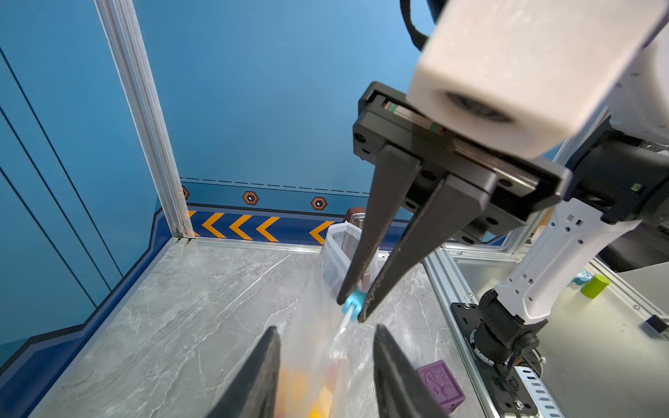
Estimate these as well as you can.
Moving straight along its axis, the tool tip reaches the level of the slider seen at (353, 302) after 2 centimetres.
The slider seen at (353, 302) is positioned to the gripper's right.
